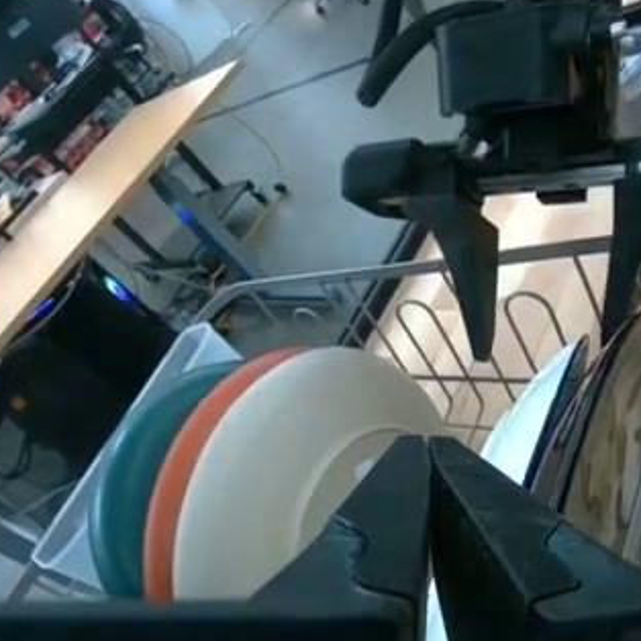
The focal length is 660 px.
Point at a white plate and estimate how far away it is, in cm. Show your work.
Pixel: (323, 413)
Opposite edges: (175, 554), (396, 368)
Span in pixels = sqrt((396 - 175)**2 + (554 - 368)**2) = 289 px
Actual span ~ 13.9 cm
Distance from the camera = focal length * actual span / span in pixels = 660 * 13.9 / 289 = 31.7 cm
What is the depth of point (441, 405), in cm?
51.3
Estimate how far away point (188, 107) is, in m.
1.97
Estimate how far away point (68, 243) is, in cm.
176.0
